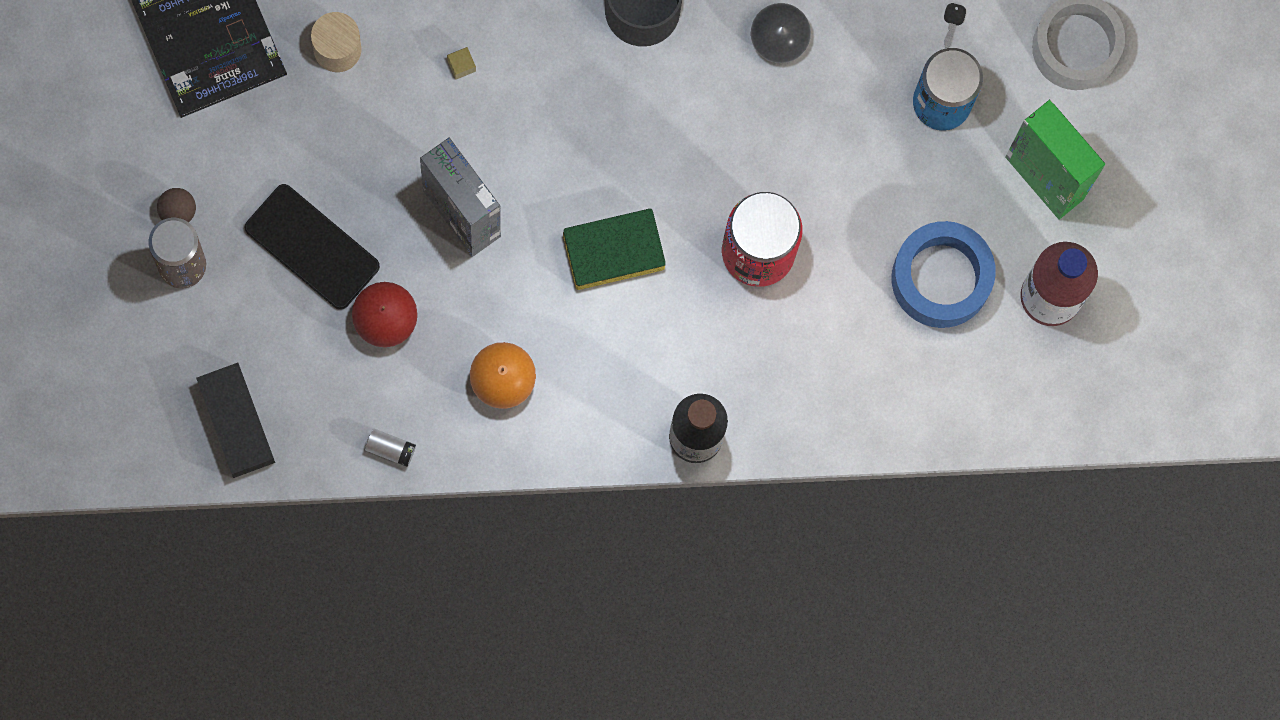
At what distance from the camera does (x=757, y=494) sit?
564.0cm

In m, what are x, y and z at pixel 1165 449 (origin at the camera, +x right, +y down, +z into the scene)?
(0.577, 0.098, 4.768)

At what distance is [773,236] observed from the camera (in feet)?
15.272

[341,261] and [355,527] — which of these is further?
[355,527]

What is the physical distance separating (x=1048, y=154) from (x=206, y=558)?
57.40 inches

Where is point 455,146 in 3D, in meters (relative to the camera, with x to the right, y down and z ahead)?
(-0.197, -0.228, 4.633)

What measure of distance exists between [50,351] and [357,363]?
1.101 ft

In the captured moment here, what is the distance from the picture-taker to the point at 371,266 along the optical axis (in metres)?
4.769

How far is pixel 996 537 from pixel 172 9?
1.426m

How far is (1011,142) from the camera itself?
4823 mm

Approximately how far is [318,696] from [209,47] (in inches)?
43.29

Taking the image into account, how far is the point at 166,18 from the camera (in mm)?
4808

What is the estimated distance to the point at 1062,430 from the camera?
4.768 m

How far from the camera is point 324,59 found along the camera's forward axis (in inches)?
187.74

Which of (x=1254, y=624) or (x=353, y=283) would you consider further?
(x=1254, y=624)

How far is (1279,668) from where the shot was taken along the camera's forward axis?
5621 millimetres
